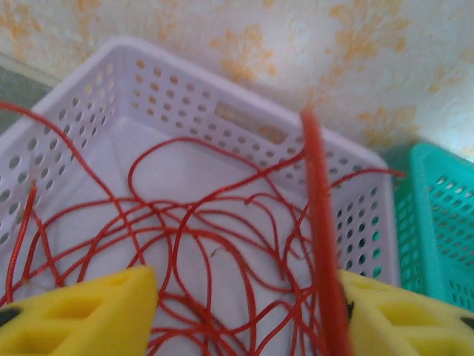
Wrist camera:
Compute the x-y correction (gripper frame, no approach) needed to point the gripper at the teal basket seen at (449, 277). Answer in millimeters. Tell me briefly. It's 232mm right and 162mm down in the gripper's frame.
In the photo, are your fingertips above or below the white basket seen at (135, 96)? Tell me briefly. The fingertips appear below the white basket seen at (135, 96) in the photo.
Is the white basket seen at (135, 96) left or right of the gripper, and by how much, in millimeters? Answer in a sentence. The side-to-side move that centers the gripper on the white basket seen at (135, 96) is 90mm left.
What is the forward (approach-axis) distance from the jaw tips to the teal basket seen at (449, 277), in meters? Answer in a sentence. The teal basket seen at (449, 277) lies ahead of the gripper tips, along the gripper axis, by 0.171m.
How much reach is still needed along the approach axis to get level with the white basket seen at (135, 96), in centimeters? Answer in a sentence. Looking down the gripper's axis, the fingertips are behind the white basket seen at (135, 96) by 19.2cm.
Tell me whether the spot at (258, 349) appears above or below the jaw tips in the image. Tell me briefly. In the image, the spot at (258, 349) is below the jaw tips.
